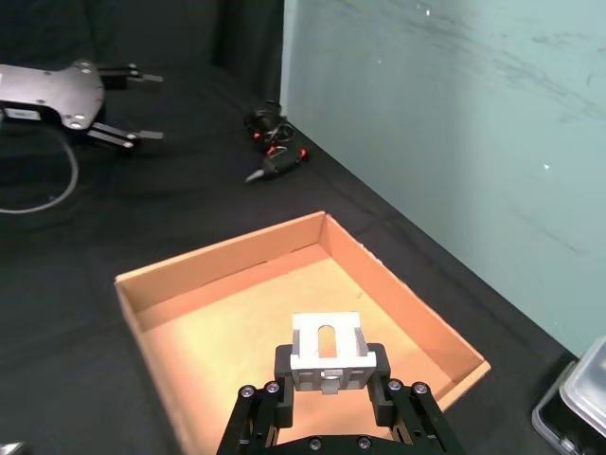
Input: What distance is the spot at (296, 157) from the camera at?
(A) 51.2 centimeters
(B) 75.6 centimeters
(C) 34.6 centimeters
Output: A
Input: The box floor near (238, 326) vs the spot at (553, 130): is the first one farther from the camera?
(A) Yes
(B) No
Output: B
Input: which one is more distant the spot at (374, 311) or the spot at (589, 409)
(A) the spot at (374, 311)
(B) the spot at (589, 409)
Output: A
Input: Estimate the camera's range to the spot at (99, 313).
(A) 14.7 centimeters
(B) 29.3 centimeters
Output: B
